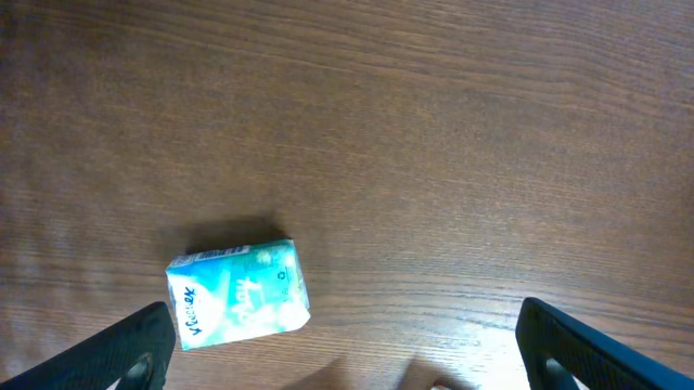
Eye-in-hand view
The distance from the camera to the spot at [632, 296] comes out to 10.1 inches.
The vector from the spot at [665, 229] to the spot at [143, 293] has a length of 14.4 inches.
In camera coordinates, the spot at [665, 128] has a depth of 9.8 inches.
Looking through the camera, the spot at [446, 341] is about 9.7 inches away.
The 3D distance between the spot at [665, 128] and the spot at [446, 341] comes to 8.6 inches.
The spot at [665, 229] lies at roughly 10.0 inches from the camera.
